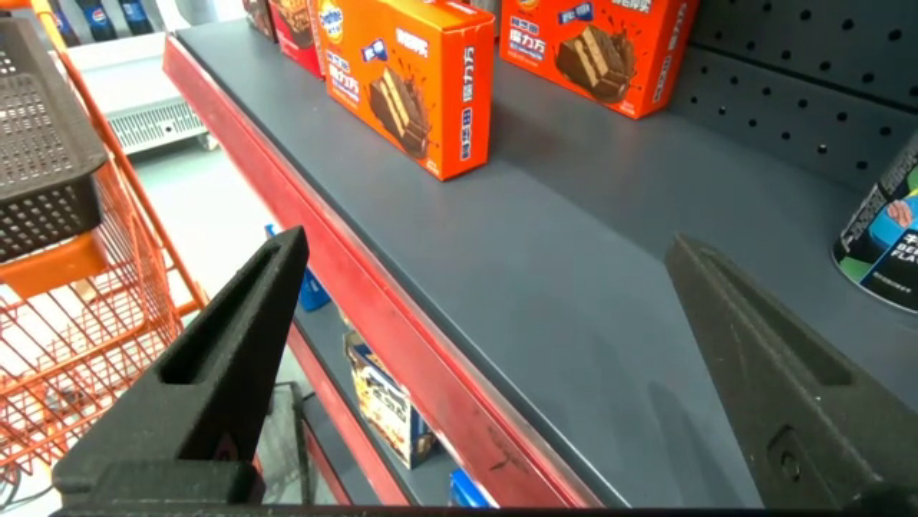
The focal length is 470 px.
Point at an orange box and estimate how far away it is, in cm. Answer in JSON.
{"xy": [604, 45], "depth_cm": 41.2}
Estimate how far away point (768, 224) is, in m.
0.309
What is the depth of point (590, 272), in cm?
28.0
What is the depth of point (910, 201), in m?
0.237
